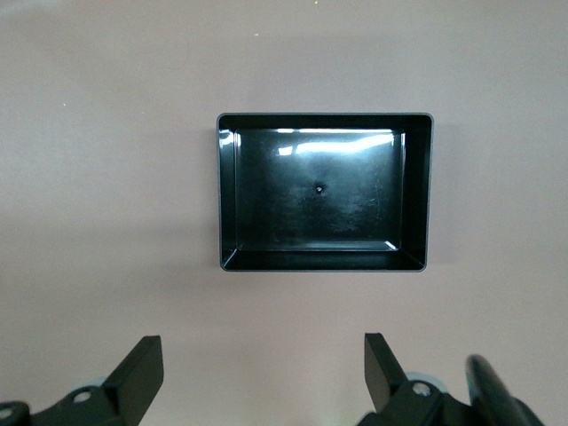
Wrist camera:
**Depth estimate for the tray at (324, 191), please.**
617 mm

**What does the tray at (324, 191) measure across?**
340 mm

